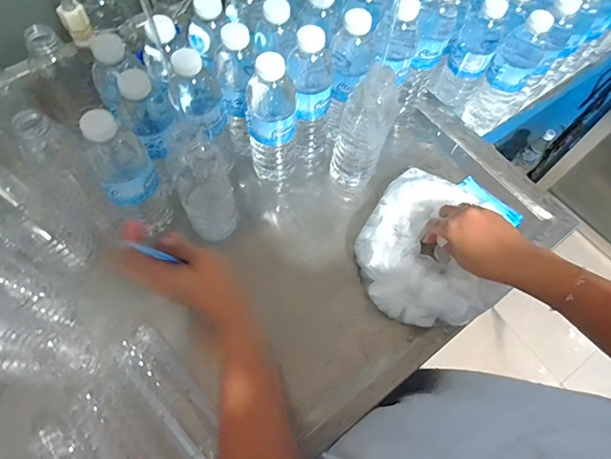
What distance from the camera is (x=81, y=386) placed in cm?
48.3

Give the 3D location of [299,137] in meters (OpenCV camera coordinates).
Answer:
(-0.008, -0.131, 0.574)

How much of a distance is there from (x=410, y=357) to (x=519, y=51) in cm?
48.3

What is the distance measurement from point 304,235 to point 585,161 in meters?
1.773

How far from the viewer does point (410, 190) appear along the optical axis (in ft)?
1.827

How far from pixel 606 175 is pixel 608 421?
1941 mm

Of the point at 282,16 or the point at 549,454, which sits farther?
the point at 282,16

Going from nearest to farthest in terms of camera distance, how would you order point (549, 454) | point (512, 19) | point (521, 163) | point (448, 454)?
point (549, 454) < point (448, 454) < point (512, 19) < point (521, 163)

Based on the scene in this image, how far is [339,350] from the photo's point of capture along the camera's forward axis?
0.506 metres

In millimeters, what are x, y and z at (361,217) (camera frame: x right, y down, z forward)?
(81, -17, 590)

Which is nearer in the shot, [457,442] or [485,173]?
[457,442]

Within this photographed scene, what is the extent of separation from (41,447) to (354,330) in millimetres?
366

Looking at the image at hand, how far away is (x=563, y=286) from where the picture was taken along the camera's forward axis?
39.9 cm

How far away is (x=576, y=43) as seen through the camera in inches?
25.21

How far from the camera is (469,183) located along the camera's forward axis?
614 mm

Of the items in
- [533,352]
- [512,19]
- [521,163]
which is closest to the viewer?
[512,19]

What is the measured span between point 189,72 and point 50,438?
1.376 ft

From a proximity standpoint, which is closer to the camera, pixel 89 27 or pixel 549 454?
pixel 549 454

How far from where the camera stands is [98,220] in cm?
55.1

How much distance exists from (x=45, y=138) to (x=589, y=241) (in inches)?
69.10

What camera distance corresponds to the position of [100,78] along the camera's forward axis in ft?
1.490

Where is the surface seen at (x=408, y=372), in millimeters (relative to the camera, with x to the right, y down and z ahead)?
(129, 178, 505)

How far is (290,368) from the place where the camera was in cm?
48.0
